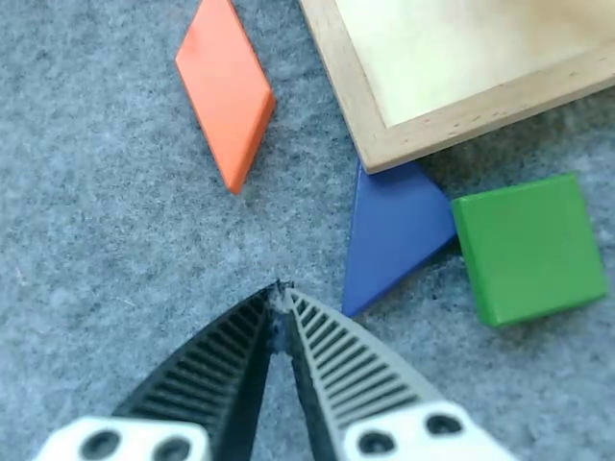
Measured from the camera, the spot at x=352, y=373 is 8.9 centimetres away.
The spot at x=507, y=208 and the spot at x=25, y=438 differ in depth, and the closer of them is the spot at x=507, y=208.
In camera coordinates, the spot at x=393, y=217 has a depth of 12.6 centimetres.
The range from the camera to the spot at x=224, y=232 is 14.5 centimetres.
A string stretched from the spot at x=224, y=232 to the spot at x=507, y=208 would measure 8.7 centimetres.
